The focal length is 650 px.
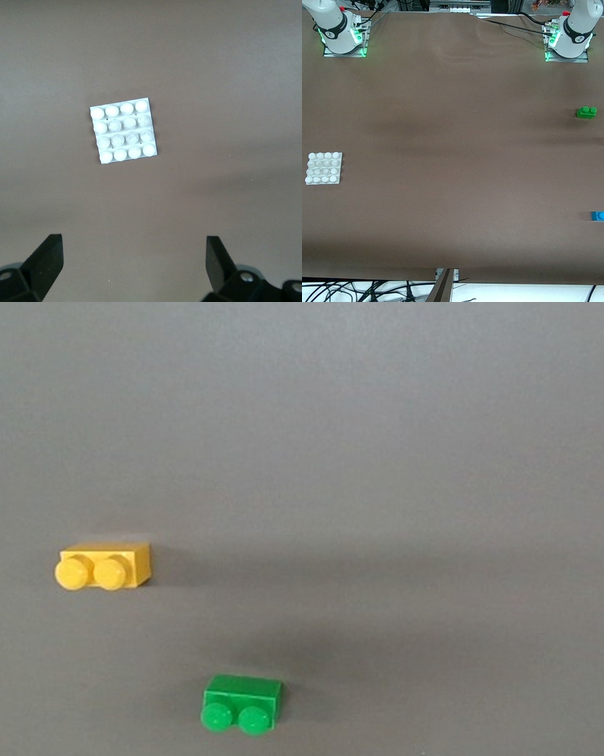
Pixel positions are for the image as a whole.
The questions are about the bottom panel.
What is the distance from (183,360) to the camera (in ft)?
1.81

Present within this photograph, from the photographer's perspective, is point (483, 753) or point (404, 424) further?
point (483, 753)

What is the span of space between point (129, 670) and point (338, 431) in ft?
0.95

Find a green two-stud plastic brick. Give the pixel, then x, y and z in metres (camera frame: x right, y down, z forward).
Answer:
(241, 703), at (-0.051, 0.151, 0.560)

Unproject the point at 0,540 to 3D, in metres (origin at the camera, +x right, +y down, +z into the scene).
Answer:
(-0.264, 0.011, 0.594)

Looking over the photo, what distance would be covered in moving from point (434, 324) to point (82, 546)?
1.174 ft

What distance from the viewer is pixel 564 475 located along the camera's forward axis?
537mm

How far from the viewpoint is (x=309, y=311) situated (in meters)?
0.53

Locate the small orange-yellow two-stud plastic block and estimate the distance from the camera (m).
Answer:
(103, 565), 0.540 m

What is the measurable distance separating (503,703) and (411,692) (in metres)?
0.09

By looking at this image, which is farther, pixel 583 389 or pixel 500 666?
pixel 500 666

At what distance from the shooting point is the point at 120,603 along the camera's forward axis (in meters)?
0.60

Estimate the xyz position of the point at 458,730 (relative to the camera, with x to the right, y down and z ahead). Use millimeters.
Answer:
(147, 188, 588)

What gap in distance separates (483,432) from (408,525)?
102 mm

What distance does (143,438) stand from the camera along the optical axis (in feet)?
1.86

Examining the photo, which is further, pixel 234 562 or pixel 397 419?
pixel 234 562

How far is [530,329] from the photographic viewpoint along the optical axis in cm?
51.9

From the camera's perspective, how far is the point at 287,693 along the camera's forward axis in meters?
0.60

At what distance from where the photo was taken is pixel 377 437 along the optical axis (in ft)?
1.79
